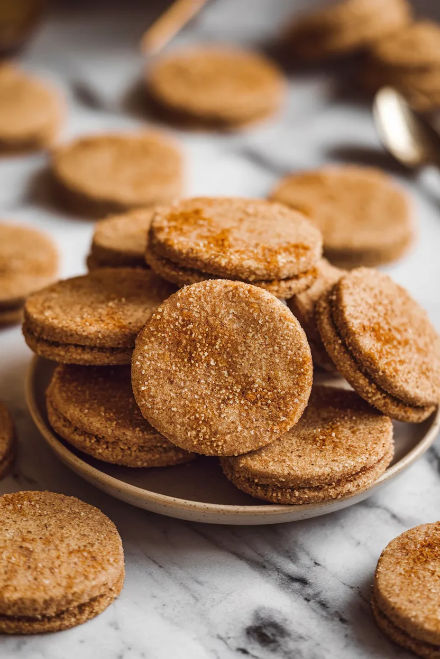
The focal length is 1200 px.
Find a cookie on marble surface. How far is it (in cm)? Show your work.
Location: (221, 368)
Edges: (132, 374), (310, 363)
Span in the image = √((310 − 132)² + (374 − 363)²) = 178 px
Actual span ≈ 5.5 cm
Distance = focal length × actual span / span in the image = 1200 × 5.5 / 178 = 37.1 cm
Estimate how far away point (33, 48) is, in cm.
66.7
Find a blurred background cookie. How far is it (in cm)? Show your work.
Location: (352, 212)
Edges: (283, 178), (411, 242)
Span in the image = √((411 − 283)² + (242 − 178)²) = 143 px
Actual span ≈ 6.3 cm
Distance = focal length × actual span / span in the image = 1200 × 6.3 / 143 = 52.9 cm
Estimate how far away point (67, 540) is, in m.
0.361
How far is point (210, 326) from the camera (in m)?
0.373
